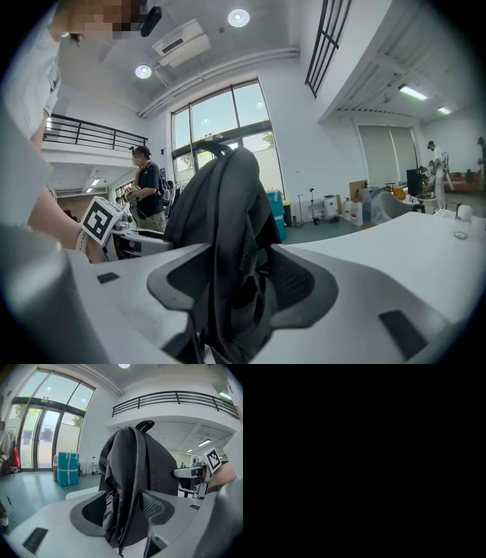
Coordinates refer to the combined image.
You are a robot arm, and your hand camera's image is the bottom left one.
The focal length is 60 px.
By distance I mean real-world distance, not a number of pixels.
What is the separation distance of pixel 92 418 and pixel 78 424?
0.65m

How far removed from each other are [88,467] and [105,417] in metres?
2.55

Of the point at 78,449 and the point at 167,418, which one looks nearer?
the point at 167,418

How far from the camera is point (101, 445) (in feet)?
9.37

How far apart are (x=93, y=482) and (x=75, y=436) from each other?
200.0 cm

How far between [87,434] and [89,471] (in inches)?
61.52

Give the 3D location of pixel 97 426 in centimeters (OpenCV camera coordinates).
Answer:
(-110.3, -157.9, 246.9)

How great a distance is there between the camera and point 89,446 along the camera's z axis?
2.44 meters

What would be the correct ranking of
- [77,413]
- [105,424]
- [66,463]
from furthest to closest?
[105,424] → [77,413] → [66,463]

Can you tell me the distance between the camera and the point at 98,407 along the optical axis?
221.4cm

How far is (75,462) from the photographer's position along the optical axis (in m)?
1.35

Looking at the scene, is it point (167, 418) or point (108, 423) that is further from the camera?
point (108, 423)

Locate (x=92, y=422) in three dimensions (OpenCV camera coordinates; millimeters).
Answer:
(-1284, -1686, 2257)

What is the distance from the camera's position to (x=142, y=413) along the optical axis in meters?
1.72

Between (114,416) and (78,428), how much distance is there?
1.72m

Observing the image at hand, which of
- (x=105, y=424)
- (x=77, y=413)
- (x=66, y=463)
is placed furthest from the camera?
(x=105, y=424)

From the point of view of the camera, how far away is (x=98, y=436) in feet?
8.60

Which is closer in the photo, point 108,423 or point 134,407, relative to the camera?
point 134,407

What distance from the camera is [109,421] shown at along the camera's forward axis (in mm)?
2749

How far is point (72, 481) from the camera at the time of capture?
135.6 centimetres

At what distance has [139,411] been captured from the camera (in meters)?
1.78

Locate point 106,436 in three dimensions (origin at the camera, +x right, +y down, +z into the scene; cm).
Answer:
(-75.6, -126.7, 294.7)

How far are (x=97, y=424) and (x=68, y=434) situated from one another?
51.16 inches
